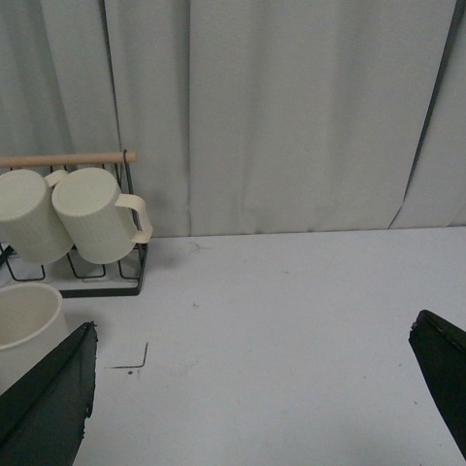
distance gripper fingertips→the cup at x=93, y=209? It's 35.2 centimetres.
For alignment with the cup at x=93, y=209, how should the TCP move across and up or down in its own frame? You'd move 13.3 centimetres to the left and 11.5 centimetres down.
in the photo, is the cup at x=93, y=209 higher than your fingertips Yes.
